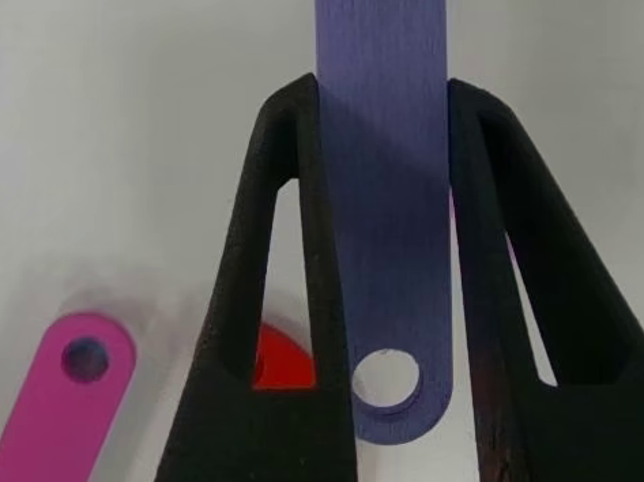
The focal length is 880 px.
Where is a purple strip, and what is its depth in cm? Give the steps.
Location: (381, 112)
Edge pixels: (318, 125), (446, 122)
Size in the image = sqrt((446 - 318)^2 + (125 - 122)^2) = 128 px
Real size ≈ 1.8 cm
Depth = focal length * real size / size in the image = 880 * 1.8 / 128 = 12.4 cm
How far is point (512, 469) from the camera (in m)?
0.079
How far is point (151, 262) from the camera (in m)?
0.190
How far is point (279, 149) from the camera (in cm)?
11.6
